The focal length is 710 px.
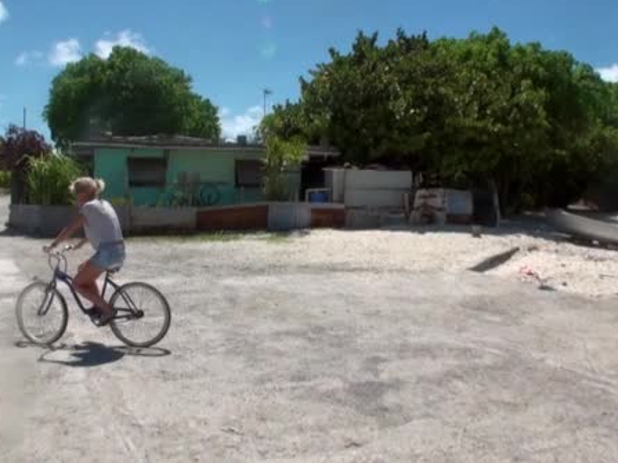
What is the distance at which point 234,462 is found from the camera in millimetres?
4420

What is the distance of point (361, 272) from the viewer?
12775 mm

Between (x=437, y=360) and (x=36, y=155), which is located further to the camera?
(x=36, y=155)

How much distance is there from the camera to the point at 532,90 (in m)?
22.7

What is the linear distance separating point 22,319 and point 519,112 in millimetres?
17906

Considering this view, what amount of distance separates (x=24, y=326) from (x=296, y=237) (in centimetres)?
1073

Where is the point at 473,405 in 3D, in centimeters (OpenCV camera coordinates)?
(132, 140, 575)

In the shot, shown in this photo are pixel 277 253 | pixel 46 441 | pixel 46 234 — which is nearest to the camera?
pixel 46 441

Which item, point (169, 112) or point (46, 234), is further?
point (169, 112)

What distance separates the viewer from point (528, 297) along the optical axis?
11.2 m

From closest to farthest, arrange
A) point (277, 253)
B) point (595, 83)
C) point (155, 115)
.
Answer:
point (277, 253), point (595, 83), point (155, 115)

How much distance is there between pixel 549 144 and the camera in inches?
960

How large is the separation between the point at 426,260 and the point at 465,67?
11.2 meters

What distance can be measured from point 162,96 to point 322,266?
36.4 meters

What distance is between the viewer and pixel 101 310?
6.69 meters

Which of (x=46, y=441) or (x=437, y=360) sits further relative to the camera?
(x=437, y=360)

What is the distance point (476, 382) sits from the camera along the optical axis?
6.41 m

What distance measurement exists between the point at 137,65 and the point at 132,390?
44.0 m

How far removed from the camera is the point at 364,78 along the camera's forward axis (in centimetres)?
2177

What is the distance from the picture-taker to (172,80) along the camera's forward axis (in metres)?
48.0

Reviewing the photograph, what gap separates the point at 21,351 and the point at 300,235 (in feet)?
37.1

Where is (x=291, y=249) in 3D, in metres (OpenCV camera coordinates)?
(-0.39, 0.39, 15.32)

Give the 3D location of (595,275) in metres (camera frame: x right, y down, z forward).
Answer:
(5.45, 0.84, 13.68)
